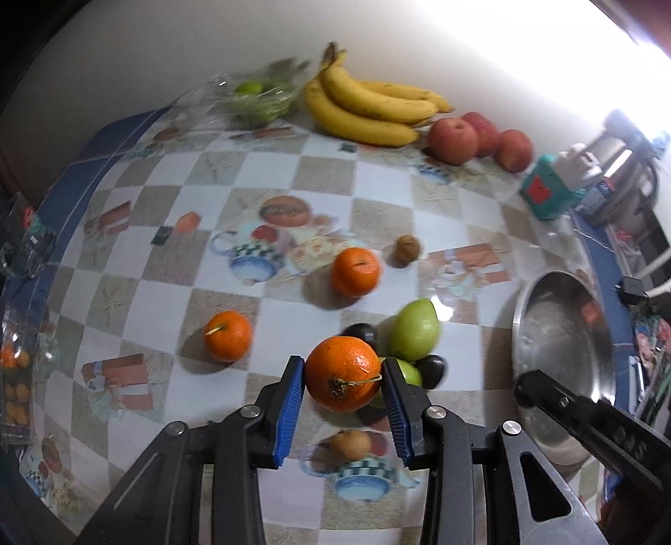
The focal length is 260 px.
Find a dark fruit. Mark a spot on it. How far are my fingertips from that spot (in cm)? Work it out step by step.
Where the fingertips would meet: pixel (339, 362), depth ≈ 13.1 cm
Dark fruit: pixel (362, 330), depth ≈ 18.4 cm
Forward = object depth − fingertip depth = 18.4 − 13.1 = 5.3 cm
Right of the fingertips ≈ 1.6 cm
Down from the fingertips ≈ -1.0 cm
Straight-line distance = √(forward² + right² + down²) = √(5.3² + 1.6² + (-1.0)²) = 5.6 cm
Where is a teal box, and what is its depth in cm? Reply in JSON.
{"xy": [544, 190], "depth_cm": 27.1}
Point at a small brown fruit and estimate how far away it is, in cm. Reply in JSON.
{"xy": [352, 445], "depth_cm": 14.9}
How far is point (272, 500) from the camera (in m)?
0.143
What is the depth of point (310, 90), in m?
0.266
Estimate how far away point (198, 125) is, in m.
0.299
